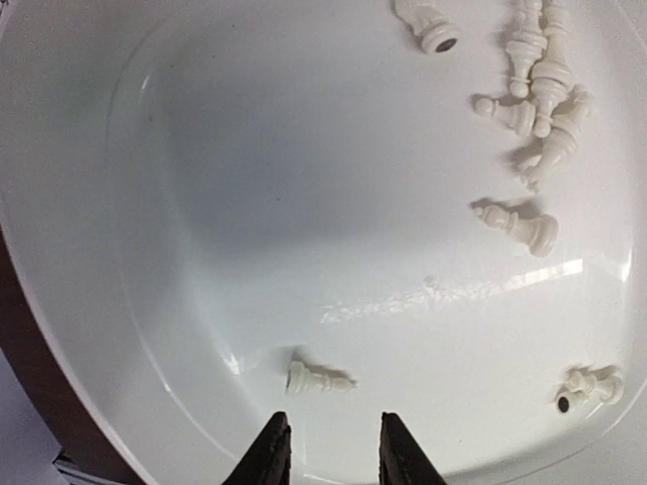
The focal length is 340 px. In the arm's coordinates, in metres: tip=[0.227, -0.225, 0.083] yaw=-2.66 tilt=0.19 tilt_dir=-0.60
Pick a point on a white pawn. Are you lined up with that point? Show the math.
White pawn: pixel (538, 232)
Where the gripper would land: (350, 322)
Error right in the image ≈ 0.083 m
Error up in the image ≈ 0.050 m
Image right, in the arm's axes = (cos(yaw), sin(yaw)) = (cos(-2.66), sin(-2.66)) = (-0.886, -0.463)
Image up, in the arm's axes = (-sin(yaw), cos(yaw)) = (0.463, -0.886)
Move = error right · image right + error up · image up = 0.083 · (-0.886, -0.463) + 0.050 · (0.463, -0.886) = (-0.050, -0.083) m
Target = tip + move = (0.227, -0.225) + (-0.050, -0.083) = (0.177, -0.308) m
Length of the move = √((-0.050)² + (-0.083)²) = 0.097 m
Lined up (within 0.02 m)? 0.097 ≥ 0.02, so no
